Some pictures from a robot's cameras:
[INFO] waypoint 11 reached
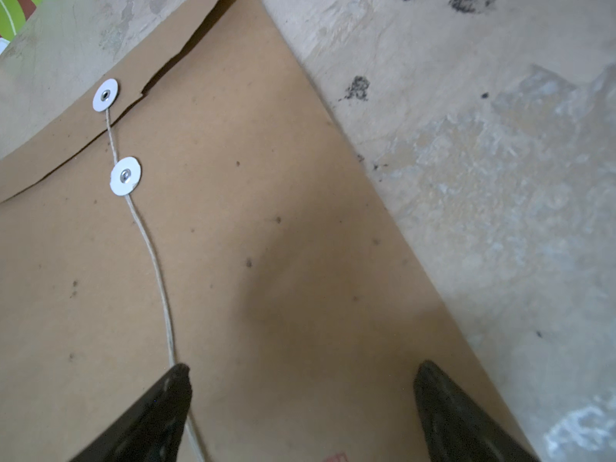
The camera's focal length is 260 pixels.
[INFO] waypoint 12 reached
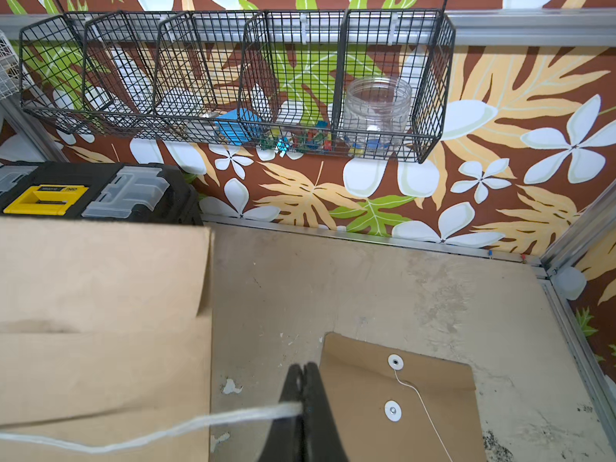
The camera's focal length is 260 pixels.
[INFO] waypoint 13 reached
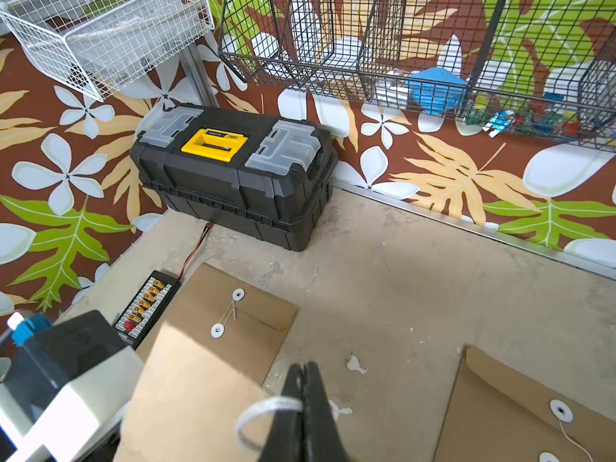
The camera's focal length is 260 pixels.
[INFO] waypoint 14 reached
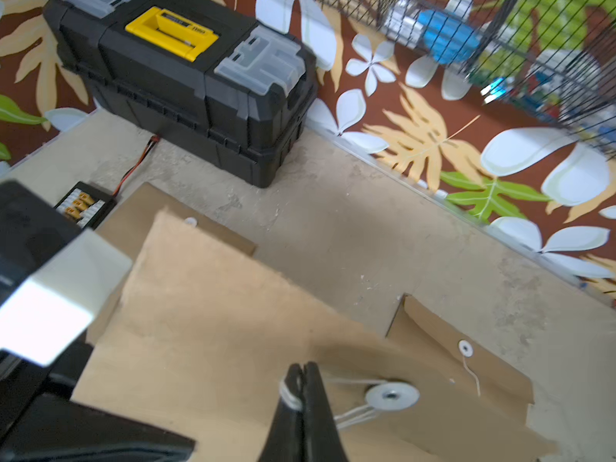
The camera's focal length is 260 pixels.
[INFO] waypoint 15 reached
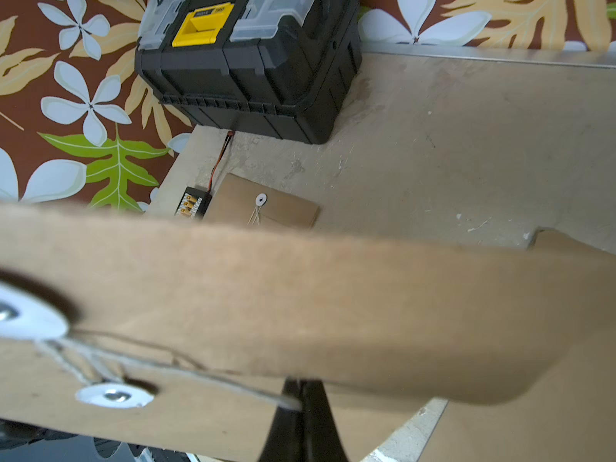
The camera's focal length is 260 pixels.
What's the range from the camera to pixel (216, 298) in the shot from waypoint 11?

About 0.122 metres from the camera.

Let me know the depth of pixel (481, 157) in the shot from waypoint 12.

Looks like 0.467 metres.

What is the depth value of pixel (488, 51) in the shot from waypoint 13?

About 0.329 metres from the camera.

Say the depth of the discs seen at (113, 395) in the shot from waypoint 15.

0.093 metres from the camera.

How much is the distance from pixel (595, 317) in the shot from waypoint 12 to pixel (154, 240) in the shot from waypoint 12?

Around 0.726 metres.

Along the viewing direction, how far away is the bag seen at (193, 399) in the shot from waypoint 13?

The bag seen at (193, 399) in the shot from waypoint 13 sits about 0.096 metres away.

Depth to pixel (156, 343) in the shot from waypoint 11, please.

That's 0.130 metres.

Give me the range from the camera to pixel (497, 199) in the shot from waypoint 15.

Close to 0.335 metres.

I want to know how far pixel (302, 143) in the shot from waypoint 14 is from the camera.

Somewhere near 0.576 metres.

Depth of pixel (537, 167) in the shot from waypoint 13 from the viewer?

Approximately 0.434 metres.

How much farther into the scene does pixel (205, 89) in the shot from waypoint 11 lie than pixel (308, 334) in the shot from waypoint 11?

That's about 0.043 metres.

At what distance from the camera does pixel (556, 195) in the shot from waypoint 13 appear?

It's 0.451 metres away.

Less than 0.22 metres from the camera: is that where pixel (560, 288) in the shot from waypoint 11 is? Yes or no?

yes

